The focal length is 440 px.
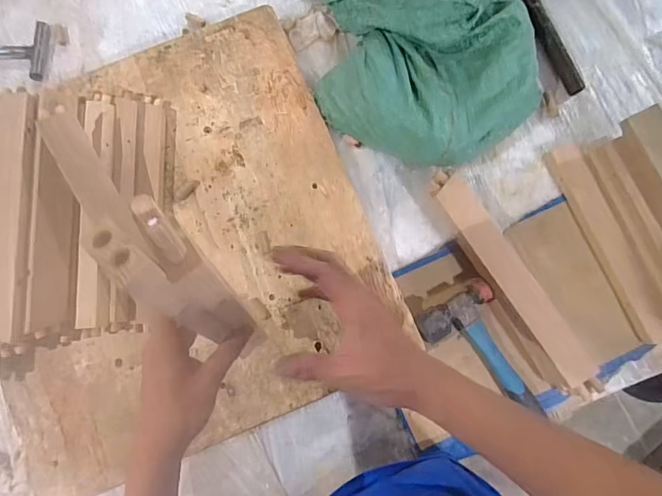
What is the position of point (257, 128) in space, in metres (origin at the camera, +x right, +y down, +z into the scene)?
(-0.115, -0.185, 0.676)

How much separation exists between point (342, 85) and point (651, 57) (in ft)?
1.785

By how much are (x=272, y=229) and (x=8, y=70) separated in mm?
522

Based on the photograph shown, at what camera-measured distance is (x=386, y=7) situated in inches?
25.06

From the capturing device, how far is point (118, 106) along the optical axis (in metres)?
0.629

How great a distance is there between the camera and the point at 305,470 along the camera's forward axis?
0.652 m

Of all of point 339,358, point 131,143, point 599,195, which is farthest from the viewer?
point 599,195

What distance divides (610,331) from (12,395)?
900 millimetres

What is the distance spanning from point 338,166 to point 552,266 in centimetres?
37.5

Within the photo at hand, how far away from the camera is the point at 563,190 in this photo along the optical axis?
71.8cm

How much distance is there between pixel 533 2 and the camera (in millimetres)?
750

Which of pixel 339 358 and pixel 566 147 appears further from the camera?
pixel 566 147

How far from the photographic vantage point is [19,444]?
621 millimetres

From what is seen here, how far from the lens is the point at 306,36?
735mm

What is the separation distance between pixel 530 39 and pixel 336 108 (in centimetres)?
30.9

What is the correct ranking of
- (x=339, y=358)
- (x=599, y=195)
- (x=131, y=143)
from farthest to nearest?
(x=599, y=195) → (x=131, y=143) → (x=339, y=358)

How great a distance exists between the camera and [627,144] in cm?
66.2

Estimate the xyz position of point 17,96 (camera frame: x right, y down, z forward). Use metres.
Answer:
(-0.425, -0.206, 0.576)

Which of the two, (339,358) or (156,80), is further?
(156,80)

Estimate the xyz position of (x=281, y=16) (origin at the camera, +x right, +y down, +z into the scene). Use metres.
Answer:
(-0.086, -0.394, 0.746)

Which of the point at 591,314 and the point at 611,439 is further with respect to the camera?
the point at 611,439

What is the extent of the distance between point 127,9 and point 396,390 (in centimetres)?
76.2

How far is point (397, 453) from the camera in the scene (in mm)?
658
